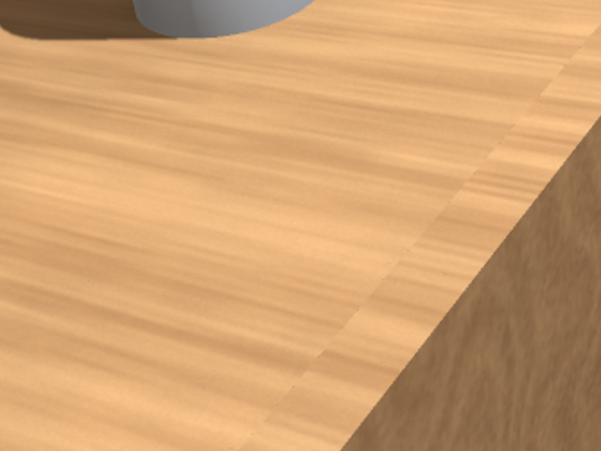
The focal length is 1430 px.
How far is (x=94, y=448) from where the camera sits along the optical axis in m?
0.247

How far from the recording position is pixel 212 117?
0.337 m

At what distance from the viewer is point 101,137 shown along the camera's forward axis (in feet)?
1.106

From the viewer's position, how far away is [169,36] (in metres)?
0.377

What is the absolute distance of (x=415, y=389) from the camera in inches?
10.12
